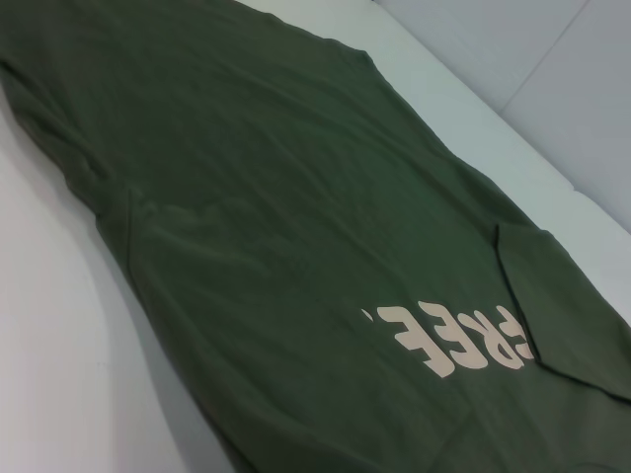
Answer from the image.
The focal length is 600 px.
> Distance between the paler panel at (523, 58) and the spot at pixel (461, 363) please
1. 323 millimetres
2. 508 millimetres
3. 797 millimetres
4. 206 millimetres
3
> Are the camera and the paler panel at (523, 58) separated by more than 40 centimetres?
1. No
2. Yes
2
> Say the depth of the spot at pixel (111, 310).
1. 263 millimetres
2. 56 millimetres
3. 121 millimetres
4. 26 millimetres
1
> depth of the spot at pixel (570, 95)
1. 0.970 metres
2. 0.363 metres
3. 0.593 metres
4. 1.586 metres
1
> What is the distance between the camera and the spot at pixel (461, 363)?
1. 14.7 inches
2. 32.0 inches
1
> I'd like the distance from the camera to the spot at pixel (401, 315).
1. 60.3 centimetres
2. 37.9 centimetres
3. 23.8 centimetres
2
